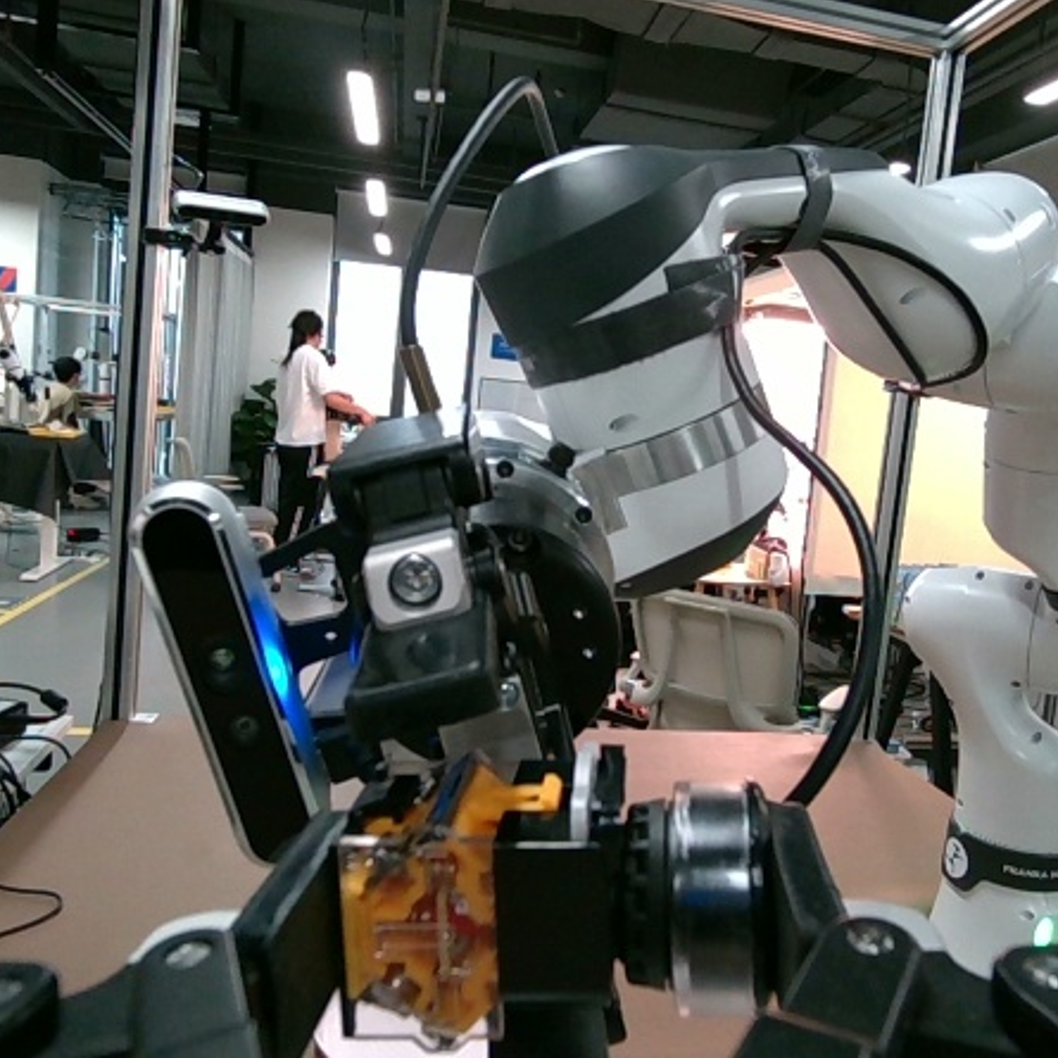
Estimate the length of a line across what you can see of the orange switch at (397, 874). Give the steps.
Real size ≈ 2.5 cm
Edge pixels: (338, 855), (492, 904)
Size in pixels = √((492 − 338)² + (904 − 855)²) = 162 px
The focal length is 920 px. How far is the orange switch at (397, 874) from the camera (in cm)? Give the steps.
Distance from the camera = focal length × real size ÷ size in pixels = 920 × 2.5 ÷ 162 = 14.2 cm
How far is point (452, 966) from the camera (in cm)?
13.8
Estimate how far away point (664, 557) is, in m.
0.38
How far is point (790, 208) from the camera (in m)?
0.46
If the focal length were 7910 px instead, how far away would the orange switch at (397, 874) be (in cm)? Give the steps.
Distance from the camera = focal length × real size ÷ size in pixels = 7910 × 2.5 ÷ 162 = 122.1 cm
